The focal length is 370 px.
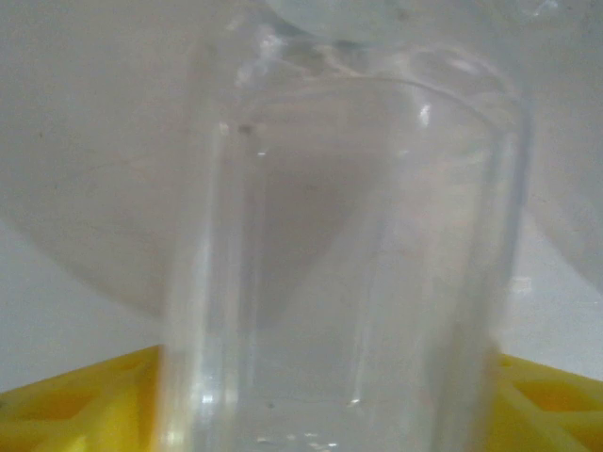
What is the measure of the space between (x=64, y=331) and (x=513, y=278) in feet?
0.451

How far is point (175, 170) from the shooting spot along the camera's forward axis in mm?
104

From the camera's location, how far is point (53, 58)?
9.9 centimetres

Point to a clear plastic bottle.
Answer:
[339, 264]

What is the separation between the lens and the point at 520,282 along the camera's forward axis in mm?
112

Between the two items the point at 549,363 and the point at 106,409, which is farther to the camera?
the point at 549,363

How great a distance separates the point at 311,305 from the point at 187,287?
0.038 meters

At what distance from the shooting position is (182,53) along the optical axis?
0.325ft

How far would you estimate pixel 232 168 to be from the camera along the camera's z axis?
0.107m

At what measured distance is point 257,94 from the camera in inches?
4.06

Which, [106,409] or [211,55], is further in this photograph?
[211,55]

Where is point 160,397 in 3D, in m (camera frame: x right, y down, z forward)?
(-0.032, 0.039, 0.084)

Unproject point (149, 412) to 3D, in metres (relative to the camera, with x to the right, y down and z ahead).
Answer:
(-0.033, 0.040, 0.078)

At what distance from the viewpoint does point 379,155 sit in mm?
105

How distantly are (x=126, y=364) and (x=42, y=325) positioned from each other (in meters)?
0.050

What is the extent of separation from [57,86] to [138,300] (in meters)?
0.064

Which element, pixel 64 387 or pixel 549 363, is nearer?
pixel 64 387

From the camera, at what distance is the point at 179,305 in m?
0.111
